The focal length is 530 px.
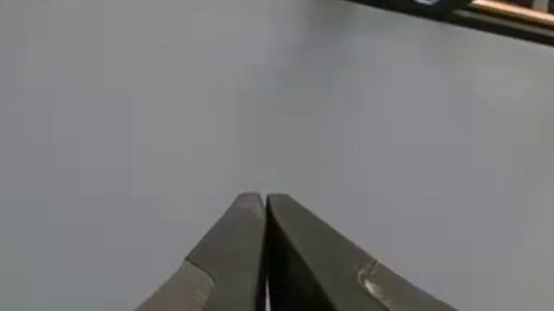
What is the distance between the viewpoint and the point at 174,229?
310 mm

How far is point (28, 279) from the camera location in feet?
0.83

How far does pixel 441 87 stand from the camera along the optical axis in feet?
1.87

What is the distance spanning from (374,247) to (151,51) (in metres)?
0.28

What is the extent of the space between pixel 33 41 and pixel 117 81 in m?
0.10

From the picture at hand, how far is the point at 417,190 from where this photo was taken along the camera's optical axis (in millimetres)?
408

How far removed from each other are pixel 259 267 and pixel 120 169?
28.8cm

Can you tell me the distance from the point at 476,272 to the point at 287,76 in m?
0.25

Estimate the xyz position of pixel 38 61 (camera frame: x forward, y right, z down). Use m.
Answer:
(0.430, -0.204, -0.080)

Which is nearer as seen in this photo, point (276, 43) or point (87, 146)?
point (87, 146)

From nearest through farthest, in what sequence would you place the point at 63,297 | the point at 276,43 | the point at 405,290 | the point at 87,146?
1. the point at 405,290
2. the point at 63,297
3. the point at 87,146
4. the point at 276,43

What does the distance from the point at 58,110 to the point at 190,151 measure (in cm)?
10.6

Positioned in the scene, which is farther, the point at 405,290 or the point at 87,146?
the point at 87,146

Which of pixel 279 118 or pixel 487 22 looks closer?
pixel 279 118

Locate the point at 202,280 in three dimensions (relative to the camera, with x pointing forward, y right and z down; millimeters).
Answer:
(69, -10, 16)

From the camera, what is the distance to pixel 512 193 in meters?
0.43

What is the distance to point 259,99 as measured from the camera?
1.530 ft

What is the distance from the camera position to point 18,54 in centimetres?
43.3

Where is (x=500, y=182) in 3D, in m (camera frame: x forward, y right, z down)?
(0.444, 0.175, 0.021)

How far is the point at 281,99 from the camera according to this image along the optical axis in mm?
475

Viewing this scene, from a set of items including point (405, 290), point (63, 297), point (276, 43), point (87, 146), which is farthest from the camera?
point (276, 43)

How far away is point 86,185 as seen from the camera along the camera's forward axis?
0.32m

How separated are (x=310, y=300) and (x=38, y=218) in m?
0.26
